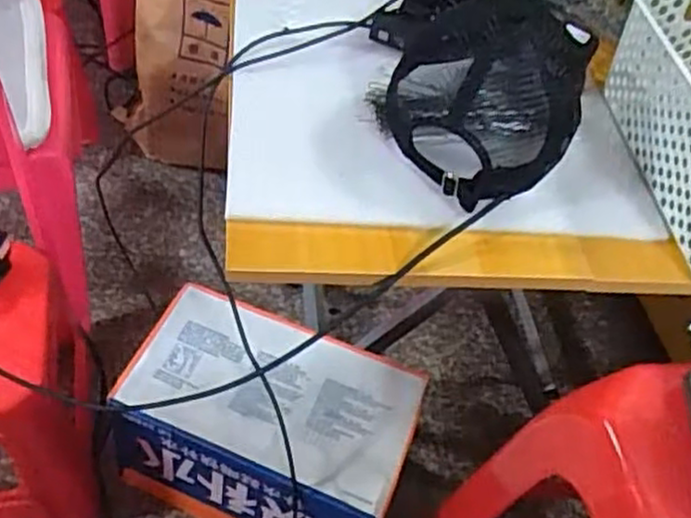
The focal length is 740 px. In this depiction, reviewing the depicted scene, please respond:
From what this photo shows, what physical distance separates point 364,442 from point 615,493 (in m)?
0.307

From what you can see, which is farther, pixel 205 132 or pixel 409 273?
pixel 205 132

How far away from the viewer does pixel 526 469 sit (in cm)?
71.6

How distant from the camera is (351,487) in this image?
80.7 centimetres

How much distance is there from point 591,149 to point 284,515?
507 mm

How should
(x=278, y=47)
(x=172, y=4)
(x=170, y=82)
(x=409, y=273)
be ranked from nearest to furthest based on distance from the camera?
(x=409, y=273)
(x=278, y=47)
(x=172, y=4)
(x=170, y=82)

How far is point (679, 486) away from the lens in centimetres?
58.1

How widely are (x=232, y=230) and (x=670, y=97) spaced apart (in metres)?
0.395

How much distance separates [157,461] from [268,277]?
0.403 metres

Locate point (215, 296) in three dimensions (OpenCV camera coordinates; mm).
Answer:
(-171, 48, 948)

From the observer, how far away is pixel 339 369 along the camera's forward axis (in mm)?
910

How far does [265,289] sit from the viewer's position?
1.218m

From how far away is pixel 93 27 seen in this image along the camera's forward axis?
1458mm

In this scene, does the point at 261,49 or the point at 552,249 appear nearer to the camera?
the point at 552,249

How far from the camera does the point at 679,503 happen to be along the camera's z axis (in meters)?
0.579

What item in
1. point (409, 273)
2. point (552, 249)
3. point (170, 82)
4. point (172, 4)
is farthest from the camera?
point (170, 82)

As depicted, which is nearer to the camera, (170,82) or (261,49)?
(261,49)

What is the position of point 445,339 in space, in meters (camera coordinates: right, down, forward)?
(0.149, 0.127, 1.205)

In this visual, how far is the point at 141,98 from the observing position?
54.93 inches

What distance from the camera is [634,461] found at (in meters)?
0.602

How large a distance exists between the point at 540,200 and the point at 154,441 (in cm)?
50.1

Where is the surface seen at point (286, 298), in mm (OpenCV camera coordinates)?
(-102, 66, 1219)

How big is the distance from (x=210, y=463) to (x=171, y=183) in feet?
2.136
